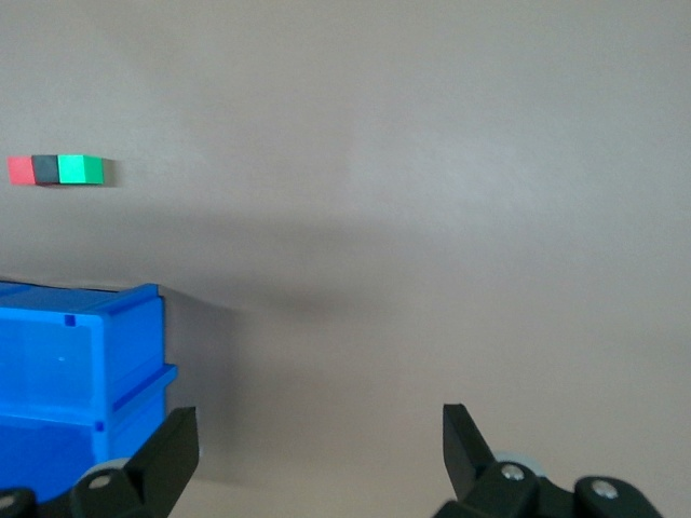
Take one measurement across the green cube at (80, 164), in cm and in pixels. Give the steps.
Actual span ≈ 3.5 cm
Edges: (80, 155), (80, 183)
Span in pixels = 183 − 155 = 28 px
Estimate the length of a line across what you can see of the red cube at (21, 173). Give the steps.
Actual span ≈ 3.4 cm
Edges: (21, 157), (22, 184)
Span in pixels = √((22 − 21)² + (184 − 157)²) = 27 px
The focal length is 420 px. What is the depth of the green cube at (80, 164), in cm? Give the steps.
Depth = focal length × actual span / span in pixels = 420 × 3.5 / 28 = 52.5 cm
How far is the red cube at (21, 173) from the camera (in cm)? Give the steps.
Depth = focal length × actual span / span in pixels = 420 × 3.4 / 27 = 52.9 cm
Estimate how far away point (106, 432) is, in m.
0.438
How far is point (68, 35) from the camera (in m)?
0.537
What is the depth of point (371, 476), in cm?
58.0
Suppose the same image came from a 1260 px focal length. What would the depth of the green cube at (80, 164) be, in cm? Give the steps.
Depth = focal length × actual span / span in pixels = 1260 × 3.5 / 28 = 157.5 cm
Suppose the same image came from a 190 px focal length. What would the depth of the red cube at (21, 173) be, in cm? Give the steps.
Depth = focal length × actual span / span in pixels = 190 × 3.4 / 27 = 23.9 cm
